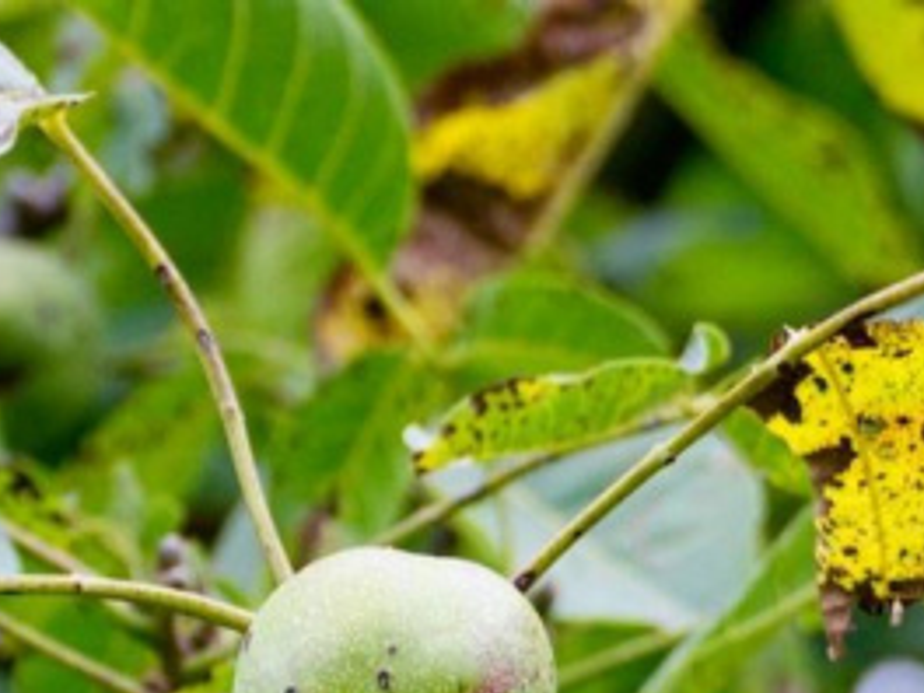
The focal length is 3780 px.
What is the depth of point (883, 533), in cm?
55.7
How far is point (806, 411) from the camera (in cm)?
55.9
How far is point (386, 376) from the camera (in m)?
0.785
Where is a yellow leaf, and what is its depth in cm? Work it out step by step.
Position in the image: (883, 463)
Opposite edges: (880, 323), (883, 610)
Span in pixels = √((883 − 880)² + (610 − 323)²) = 287 px
Real span ≈ 4.2 cm
Depth = focal length × real span ÷ span in pixels = 3780 × 4.2 ÷ 287 = 55.3 cm
